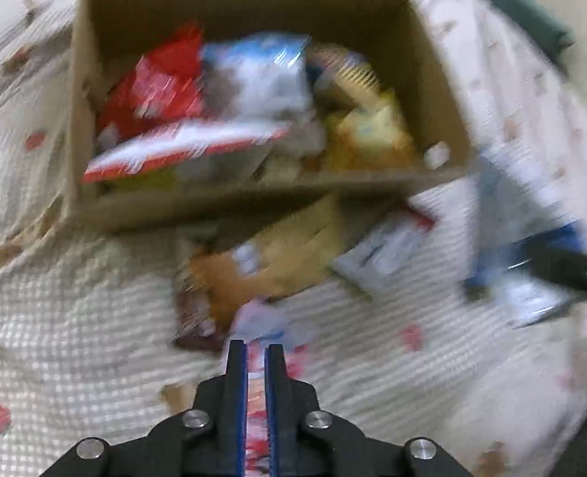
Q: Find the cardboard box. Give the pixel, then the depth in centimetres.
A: (87, 80), 17.8 centimeters
